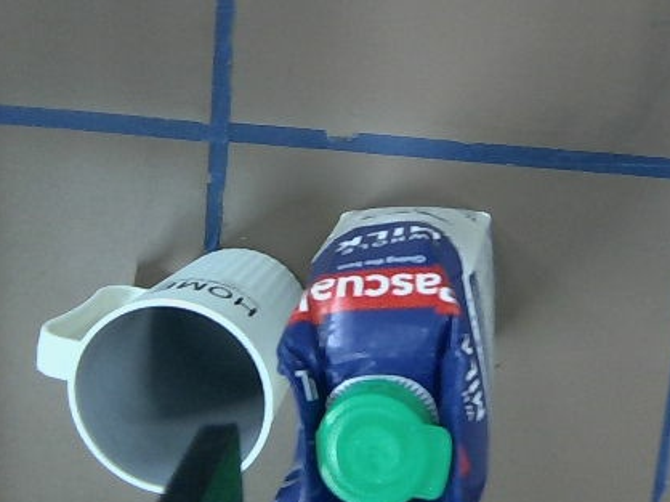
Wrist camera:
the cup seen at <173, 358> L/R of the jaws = left
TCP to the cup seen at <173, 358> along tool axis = 8.4 inches
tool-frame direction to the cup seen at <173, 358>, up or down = down
